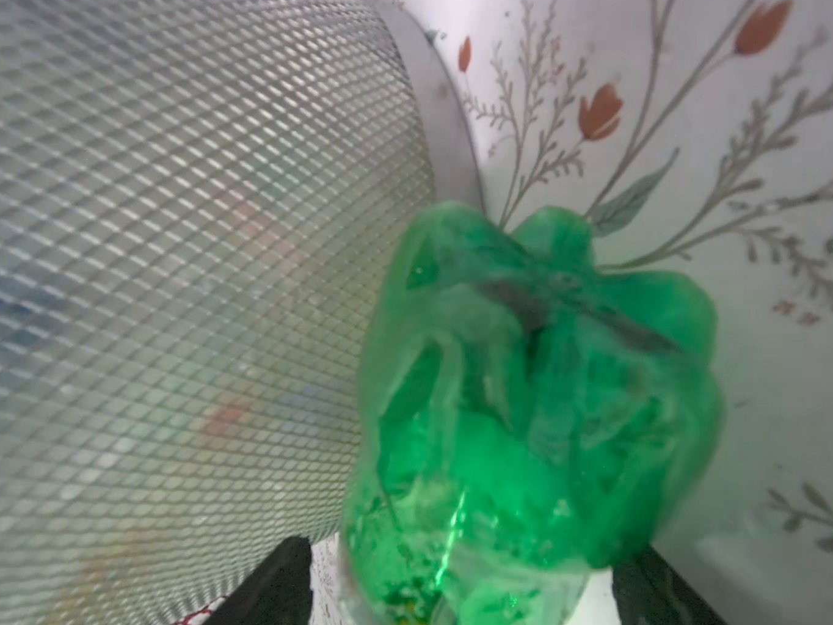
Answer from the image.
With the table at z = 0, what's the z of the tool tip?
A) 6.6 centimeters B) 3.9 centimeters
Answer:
B
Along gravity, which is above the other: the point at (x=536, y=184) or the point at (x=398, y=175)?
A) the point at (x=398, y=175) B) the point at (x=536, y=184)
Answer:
A
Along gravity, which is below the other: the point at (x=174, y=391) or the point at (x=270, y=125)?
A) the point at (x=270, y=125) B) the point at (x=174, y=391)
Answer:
A
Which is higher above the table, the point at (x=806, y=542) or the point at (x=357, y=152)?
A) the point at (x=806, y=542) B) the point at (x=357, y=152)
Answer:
B
